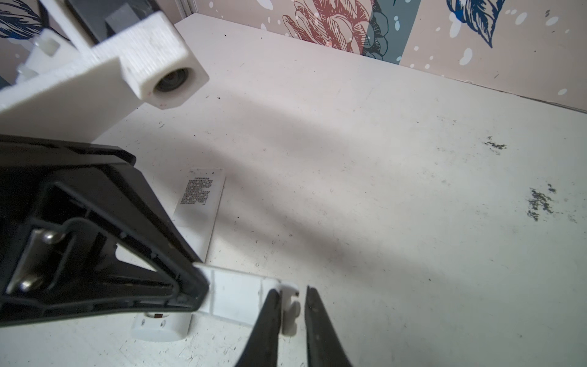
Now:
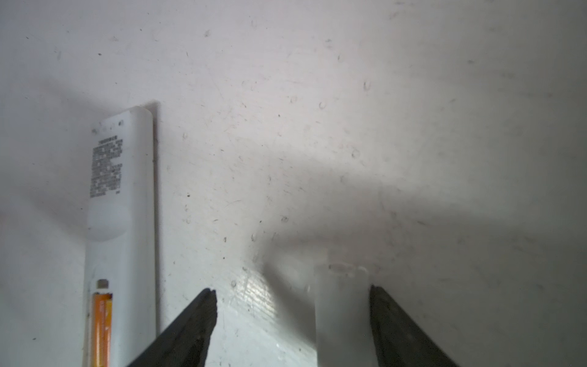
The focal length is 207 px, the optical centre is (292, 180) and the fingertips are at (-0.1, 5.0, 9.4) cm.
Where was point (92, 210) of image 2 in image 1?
[180, 210]
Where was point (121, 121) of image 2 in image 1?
[213, 172]
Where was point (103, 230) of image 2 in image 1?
[185, 222]
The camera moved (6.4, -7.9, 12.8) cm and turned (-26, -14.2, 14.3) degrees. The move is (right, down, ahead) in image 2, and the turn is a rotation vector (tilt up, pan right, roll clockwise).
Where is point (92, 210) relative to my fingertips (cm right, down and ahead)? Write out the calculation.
Match in image 1: (180, 210)
Lens distortion: small
Without the rotation = (180, 210) rotated by (26, 14.2, -14.3) degrees = (237, 135)
Parallax in x = 237 - 92 = 145 px
Pixels from centre = 237 - 292 = -55 px
Depth = (focal length · move right - pixels from centre · move ahead) / parallax = (207 · 6.4 - (-55) · 12.8) / 145 = (1324.8 - (-704)) / 145 = 2028.8 / 145 = 14.0 cm
Right of the camera ≈ -13.7 cm
Down from the camera ≈ 1.9 cm
From the fingertips = (right, down, depth) - fingertips = (-13.7, 1.9, 14.0) - (-0.1, 5.0, 9.4) = (-13.6, -3.1, 4.6) cm
Between the fingers? no
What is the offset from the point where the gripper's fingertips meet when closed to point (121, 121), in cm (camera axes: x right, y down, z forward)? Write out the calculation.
Match in image 1: (213, 172)
Lens distortion: small
Without the rotation = (213, 172) rotated by (26, 14.2, -14.3) degrees = (251, 89)
Parallax in x = 251 - 121 = 130 px
Pixels from centre = 251 - 292 = -41 px
Depth = (focal length · move right - pixels from centre · move ahead) / parallax = (207 · 6.4 - (-41) · 12.8) / 130 = (1324.8 - (-524.8)) / 130 = 1849.6 / 130 = 14.2 cm
Right of the camera ≈ -11.9 cm
Down from the camera ≈ -3.8 cm
From the fingertips = (right, down, depth) - fingertips = (-11.9, -3.8, 14.2) - (-0.1, 5.0, 9.4) = (-11.8, -8.8, 4.8) cm
Between the fingers? no
